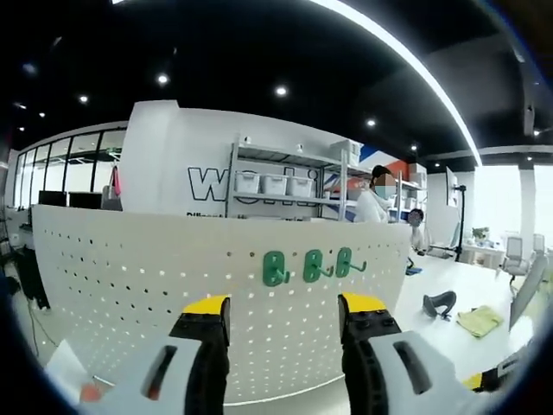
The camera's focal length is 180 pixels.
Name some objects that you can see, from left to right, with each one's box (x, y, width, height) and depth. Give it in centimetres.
- metal shelving unit: [225, 143, 198, 77]; 215.1 cm
- white storage bin: [235, 171, 25, 23]; 205.3 cm
- white storage bin: [261, 174, 27, 21]; 213.7 cm
- green hook: [274, 268, 16, 16]; 20.8 cm
- white storage bin: [287, 176, 27, 22]; 220.3 cm
- white storage bin: [329, 139, 34, 28]; 259.0 cm
- white storage bin: [404, 198, 12, 12]; 311.9 cm

